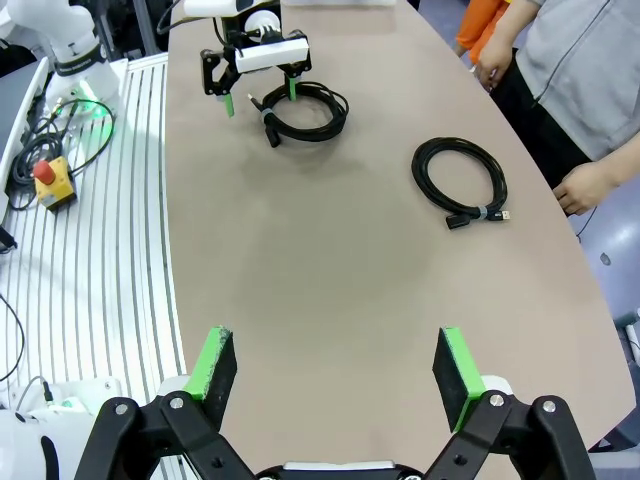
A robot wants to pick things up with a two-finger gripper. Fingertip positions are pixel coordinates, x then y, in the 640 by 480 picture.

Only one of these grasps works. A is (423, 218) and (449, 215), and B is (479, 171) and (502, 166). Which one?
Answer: B

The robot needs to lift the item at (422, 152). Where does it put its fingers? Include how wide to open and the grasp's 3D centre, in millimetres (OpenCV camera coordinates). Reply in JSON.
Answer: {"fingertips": [[480, 202], [489, 226]], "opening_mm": 40, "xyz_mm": [236, -47, 482]}

